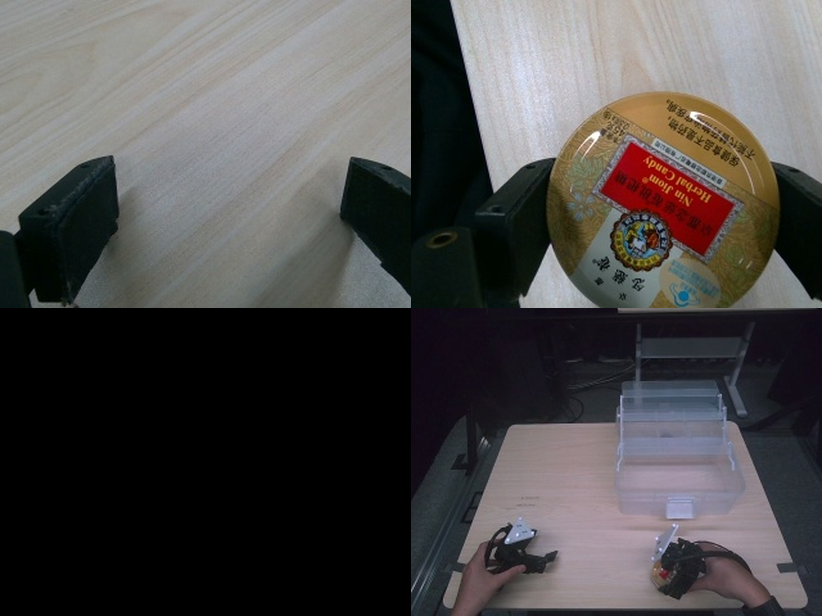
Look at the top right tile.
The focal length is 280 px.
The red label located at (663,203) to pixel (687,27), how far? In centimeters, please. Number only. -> 7.9
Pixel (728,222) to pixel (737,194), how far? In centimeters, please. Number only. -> 0.8
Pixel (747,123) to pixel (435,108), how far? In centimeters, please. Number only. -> 19.2
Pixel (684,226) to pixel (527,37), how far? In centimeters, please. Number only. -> 10.0
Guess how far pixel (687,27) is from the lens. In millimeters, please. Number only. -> 116
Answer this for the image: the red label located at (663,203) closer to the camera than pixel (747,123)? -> Yes
